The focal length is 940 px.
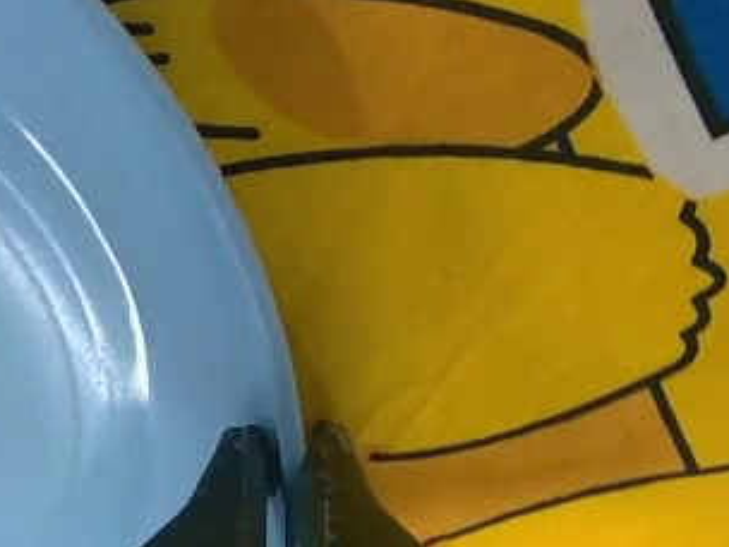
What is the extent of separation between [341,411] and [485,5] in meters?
0.065

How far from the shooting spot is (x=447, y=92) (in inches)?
4.95

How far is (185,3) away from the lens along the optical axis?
0.402ft

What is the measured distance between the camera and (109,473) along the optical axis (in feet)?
0.497

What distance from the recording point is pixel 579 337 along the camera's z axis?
14.0cm

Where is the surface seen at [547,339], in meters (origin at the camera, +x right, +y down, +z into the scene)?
(0.027, 0.010, 0.140)

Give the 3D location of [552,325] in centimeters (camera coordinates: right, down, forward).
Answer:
(2.7, 0.8, 13.9)

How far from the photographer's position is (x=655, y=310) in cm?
13.7

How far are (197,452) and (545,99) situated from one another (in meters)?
0.074

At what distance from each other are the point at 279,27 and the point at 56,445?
3.04 inches

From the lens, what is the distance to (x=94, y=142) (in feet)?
0.420

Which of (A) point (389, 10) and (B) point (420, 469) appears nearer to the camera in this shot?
(A) point (389, 10)

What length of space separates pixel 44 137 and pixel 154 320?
0.031 metres

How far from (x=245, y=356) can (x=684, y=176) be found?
0.066 meters

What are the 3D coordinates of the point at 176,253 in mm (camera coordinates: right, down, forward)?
(-27, -3, 134)

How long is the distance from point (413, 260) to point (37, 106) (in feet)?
0.186

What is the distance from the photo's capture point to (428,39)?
4.84 inches

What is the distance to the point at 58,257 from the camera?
13.6cm

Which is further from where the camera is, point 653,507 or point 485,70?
point 653,507

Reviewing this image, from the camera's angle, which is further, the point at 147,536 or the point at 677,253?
the point at 147,536

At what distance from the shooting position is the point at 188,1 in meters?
0.122
